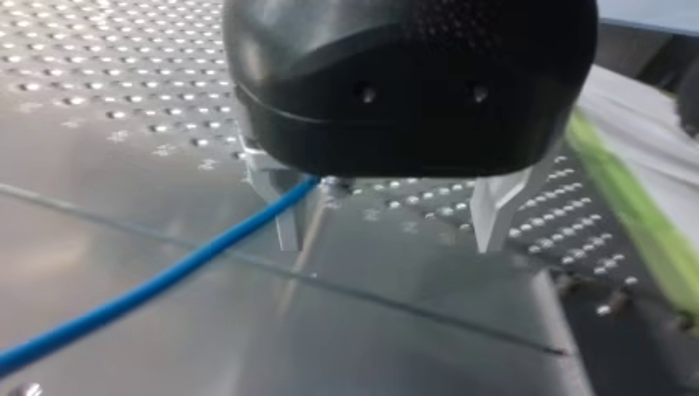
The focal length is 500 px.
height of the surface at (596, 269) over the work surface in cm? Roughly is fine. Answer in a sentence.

The surface at (596, 269) is 0 centimetres above the work surface.

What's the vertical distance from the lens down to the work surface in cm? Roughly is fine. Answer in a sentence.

The lens's height over the work surface is 13 centimetres.

